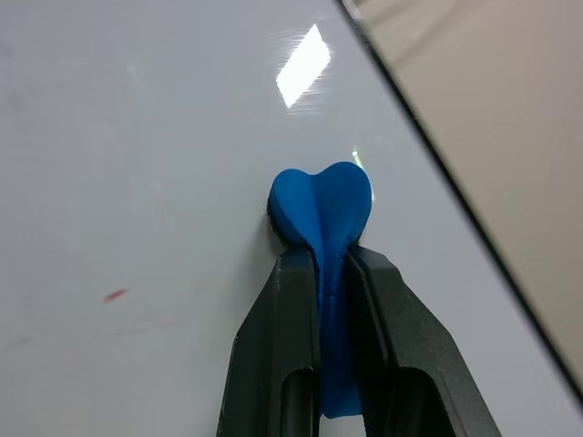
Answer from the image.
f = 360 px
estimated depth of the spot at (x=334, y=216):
10 centimetres
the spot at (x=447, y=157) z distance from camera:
12 centimetres
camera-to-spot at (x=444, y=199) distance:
12 centimetres
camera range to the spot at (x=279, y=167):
12 centimetres
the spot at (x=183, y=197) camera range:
11 centimetres
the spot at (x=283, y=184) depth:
10 centimetres
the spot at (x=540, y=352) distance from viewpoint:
11 centimetres
